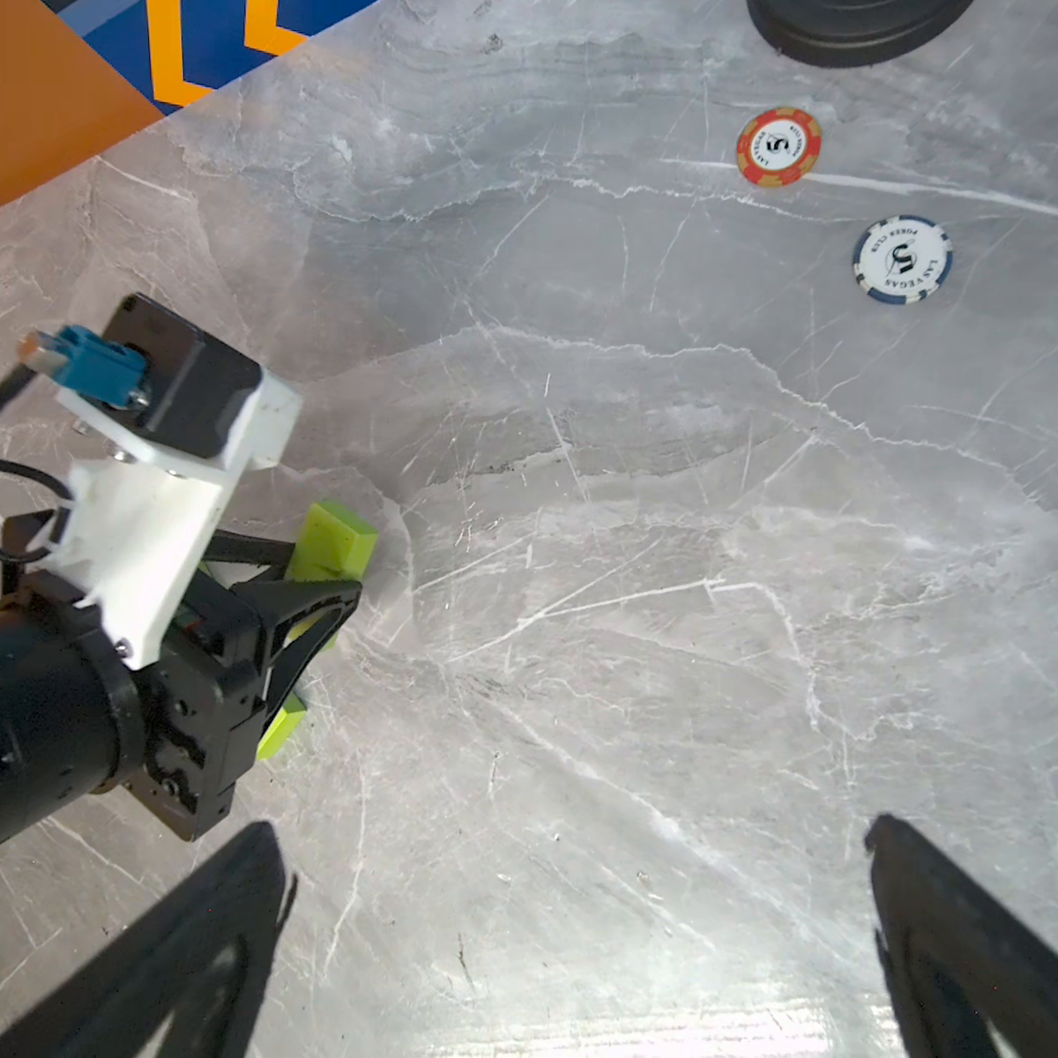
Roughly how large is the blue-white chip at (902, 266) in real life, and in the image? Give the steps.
True size: about 4.0 cm
Endpoints: (898, 303), (908, 215)
Size in pixels = sqrt((908 - 898)^2 + (303 - 215)^2) = 89 px
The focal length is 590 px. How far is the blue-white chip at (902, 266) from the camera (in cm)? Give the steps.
Depth = focal length * true size / size in pixels = 590 * 4.0 / 89 = 26.5 cm
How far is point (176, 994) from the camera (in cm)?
7.2
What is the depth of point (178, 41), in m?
0.418
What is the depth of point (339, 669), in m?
0.313
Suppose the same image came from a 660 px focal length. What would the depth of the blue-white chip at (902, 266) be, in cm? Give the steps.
Depth = focal length * true size / size in pixels = 660 * 4.0 / 89 = 29.7 cm
